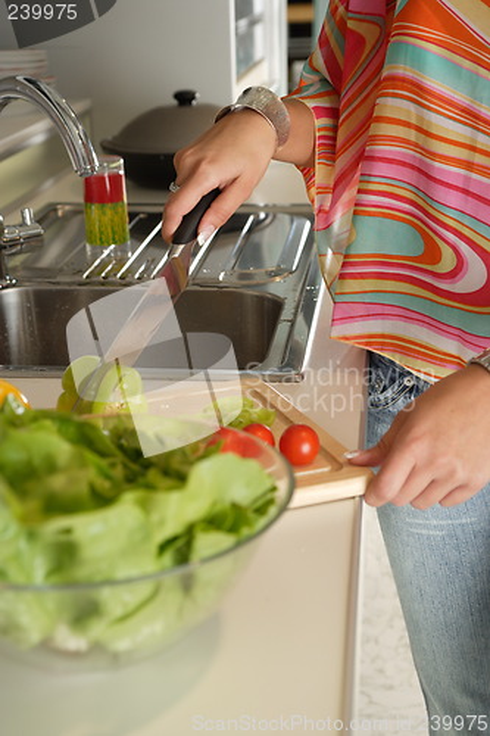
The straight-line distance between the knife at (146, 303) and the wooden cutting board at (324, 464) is 0.30 meters.
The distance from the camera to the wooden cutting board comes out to 1.28 meters.
